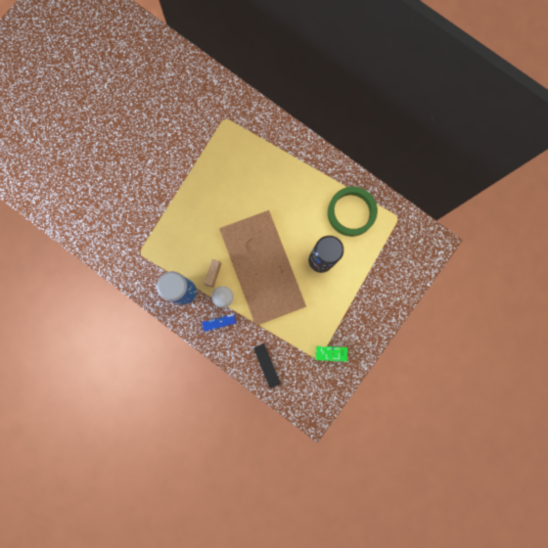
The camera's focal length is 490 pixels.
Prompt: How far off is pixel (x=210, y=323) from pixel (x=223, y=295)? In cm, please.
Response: approximately 6.8 cm

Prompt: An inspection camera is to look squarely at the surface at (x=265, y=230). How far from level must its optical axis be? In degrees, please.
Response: approximately 90 deg

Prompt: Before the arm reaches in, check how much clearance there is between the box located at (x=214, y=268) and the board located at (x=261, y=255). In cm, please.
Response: approximately 2.0 cm

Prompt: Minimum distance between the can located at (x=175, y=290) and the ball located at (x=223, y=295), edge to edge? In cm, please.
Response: approximately 3.3 cm

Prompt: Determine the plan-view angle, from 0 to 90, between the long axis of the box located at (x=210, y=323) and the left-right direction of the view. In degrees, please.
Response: approximately 15 deg

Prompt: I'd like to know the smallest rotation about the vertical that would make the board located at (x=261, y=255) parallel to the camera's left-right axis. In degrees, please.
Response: approximately 69 deg

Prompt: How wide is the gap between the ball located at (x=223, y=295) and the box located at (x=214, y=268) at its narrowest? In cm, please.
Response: approximately 0.7 cm

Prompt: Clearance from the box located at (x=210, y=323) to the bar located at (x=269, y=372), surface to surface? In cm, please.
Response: approximately 6.0 cm

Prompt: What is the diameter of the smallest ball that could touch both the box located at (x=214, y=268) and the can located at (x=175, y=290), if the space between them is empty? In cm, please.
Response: approximately 2.0 cm

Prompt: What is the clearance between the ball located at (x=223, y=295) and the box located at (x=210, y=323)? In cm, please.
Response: approximately 1.7 cm

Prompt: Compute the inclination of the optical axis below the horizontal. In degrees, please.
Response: approximately 83 deg

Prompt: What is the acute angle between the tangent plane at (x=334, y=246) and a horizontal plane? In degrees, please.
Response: approximately 1 deg

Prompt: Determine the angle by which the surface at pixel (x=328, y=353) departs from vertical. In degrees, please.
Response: approximately 90 deg

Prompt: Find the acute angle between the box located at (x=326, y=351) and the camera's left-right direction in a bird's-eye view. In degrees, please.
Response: approximately 3 deg

